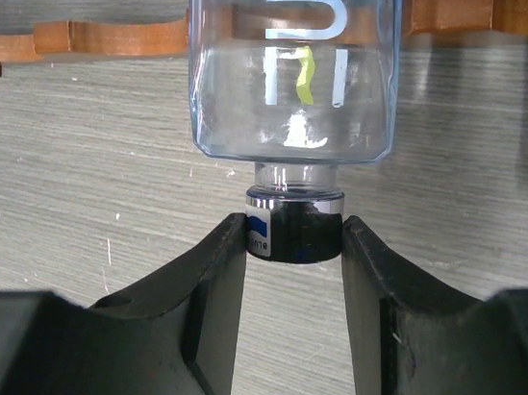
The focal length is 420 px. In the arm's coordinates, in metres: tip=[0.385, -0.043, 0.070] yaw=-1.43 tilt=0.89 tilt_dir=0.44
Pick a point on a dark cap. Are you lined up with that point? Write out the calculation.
Dark cap: at (294, 234)
Where the gripper would land if it went straight down: (292, 222)
Gap right in the picture: about 0.007 m
Gap up in the picture: about -0.001 m
Picture right, in the arm's axes = (cos(yaw), sin(yaw)) = (cos(-1.43), sin(-1.43)) = (0.140, -0.990)
Picture up, in the arm's axes = (-sin(yaw), cos(yaw)) = (0.990, 0.140)
Move = gap right * picture right + gap up * picture up = 0.007 * (0.140, -0.990) + (-0.001) * (0.990, 0.140) = (0.000, -0.007) m
Target = tip + move = (0.385, -0.043) + (0.000, -0.007) = (0.385, -0.050) m
Length of the move = sqrt(0.000^2 + (-0.007)^2) = 0.007 m
Lined up (within 0.02 m)? 0.007 < 0.02, so yes
